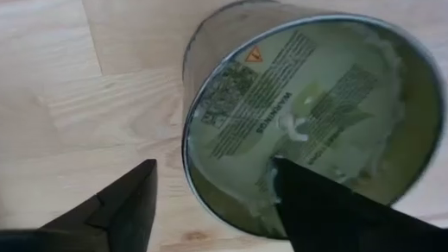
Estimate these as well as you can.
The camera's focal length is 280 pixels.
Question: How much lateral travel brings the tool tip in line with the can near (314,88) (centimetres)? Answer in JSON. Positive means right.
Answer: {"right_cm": 3.7}

